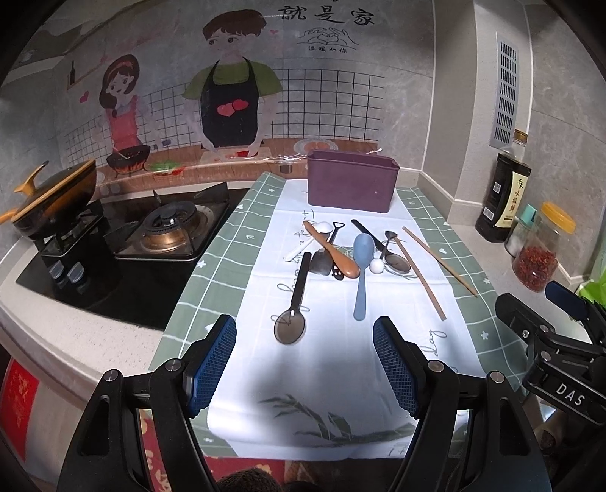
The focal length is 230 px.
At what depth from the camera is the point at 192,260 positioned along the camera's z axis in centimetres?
33.9

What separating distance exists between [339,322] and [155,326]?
0.756 ft

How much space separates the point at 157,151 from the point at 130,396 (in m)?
0.740

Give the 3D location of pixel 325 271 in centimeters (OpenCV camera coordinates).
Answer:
(3.1, 2.3, 33.2)

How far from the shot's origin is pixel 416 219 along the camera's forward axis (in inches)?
18.28

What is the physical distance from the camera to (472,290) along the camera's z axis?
289 mm

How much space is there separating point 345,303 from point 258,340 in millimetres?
117

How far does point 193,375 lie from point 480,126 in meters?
0.577

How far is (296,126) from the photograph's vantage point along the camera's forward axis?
54.0 cm

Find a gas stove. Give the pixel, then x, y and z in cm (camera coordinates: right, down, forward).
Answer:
(167, 231), at (-24.1, -4.3, 35.9)

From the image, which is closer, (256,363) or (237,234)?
(256,363)

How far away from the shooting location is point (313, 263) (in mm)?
346

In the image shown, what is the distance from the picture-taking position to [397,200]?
0.537 meters

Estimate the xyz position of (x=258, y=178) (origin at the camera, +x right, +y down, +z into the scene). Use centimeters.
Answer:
(-11.6, -20.1, 57.2)

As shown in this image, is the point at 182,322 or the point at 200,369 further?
the point at 182,322

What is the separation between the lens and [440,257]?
1.185 ft

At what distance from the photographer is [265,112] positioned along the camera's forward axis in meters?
0.514

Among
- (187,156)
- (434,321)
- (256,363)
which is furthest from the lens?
(187,156)
